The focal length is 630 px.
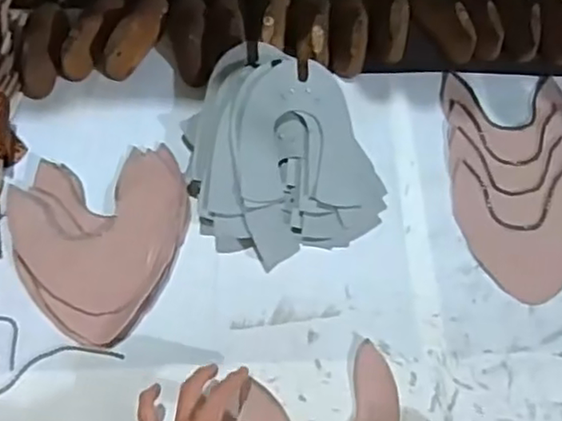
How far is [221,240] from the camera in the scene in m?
0.720

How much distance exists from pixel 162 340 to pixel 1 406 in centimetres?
16.9

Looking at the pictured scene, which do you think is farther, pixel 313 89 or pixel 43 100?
pixel 43 100

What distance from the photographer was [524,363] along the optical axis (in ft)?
2.304

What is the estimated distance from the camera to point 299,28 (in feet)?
2.641

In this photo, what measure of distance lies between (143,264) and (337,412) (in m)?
0.259

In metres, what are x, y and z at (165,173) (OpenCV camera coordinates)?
(-0.135, -0.045, 0.734)

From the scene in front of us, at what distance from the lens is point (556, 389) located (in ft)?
2.287

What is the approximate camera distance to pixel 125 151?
0.759 metres

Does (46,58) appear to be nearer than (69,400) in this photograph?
No

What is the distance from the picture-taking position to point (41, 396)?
2.150 feet

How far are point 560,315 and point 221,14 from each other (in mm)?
545

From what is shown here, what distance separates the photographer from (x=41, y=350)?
0.670 metres

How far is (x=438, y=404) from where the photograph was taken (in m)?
0.681

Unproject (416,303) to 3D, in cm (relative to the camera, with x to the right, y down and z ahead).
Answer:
(15.1, 10.2, 71.8)

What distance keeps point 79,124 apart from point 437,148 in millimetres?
449

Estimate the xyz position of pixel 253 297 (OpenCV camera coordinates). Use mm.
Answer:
(-31, 94, 702)

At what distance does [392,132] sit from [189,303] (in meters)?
0.329

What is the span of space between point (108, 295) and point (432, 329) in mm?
357

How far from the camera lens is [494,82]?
2.744 feet

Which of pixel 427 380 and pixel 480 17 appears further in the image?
pixel 480 17
